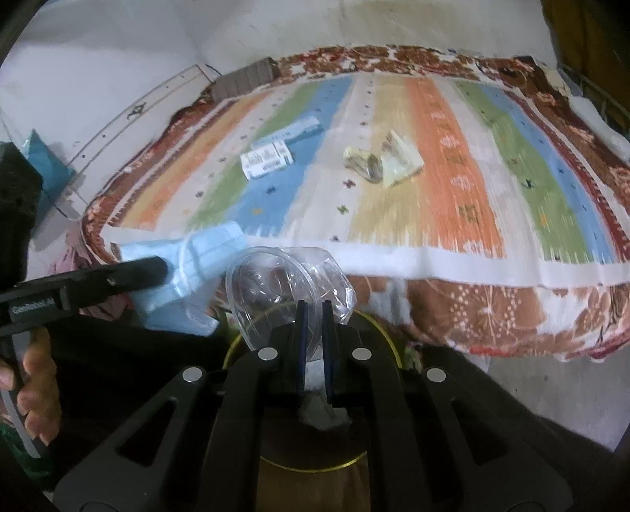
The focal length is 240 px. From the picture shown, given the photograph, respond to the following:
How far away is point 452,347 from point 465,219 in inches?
7.66

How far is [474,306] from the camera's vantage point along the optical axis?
9.73 inches

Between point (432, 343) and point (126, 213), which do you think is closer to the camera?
point (432, 343)

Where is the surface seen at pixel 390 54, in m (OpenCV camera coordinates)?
(0.362, -0.908, 0.815)

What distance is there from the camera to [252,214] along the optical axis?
1.296 ft

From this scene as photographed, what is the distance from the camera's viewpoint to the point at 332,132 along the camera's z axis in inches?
19.94

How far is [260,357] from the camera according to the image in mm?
76

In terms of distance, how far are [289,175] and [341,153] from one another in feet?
0.367

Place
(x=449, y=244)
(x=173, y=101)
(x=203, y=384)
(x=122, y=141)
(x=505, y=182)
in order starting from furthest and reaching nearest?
(x=173, y=101)
(x=122, y=141)
(x=505, y=182)
(x=449, y=244)
(x=203, y=384)

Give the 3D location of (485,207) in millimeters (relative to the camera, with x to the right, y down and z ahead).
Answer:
(262, -64, 295)

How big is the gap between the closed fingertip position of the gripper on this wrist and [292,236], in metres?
0.222

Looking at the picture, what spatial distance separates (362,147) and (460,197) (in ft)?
0.725

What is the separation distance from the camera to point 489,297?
23.8cm

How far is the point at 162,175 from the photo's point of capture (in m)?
0.635

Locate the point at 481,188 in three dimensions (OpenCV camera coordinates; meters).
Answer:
(0.278, -0.101, 0.318)

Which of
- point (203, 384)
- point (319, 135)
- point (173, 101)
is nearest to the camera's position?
point (203, 384)

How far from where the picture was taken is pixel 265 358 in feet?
0.246

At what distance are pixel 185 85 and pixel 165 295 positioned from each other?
61.64 inches

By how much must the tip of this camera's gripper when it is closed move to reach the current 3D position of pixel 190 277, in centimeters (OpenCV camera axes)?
(-8.1, -1.8, 1.4)

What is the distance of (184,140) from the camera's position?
0.797 metres

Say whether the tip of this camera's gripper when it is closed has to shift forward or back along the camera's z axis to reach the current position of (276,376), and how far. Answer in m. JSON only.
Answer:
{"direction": "back", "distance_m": 0.058}

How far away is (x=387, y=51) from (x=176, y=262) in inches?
49.54

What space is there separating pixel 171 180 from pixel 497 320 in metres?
0.783

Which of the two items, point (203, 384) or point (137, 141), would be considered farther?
point (137, 141)

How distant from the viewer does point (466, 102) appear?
1.666 ft

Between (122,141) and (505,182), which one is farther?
(122,141)

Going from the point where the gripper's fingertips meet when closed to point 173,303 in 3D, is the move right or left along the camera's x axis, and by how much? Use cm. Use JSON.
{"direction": "left", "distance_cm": 9.1}
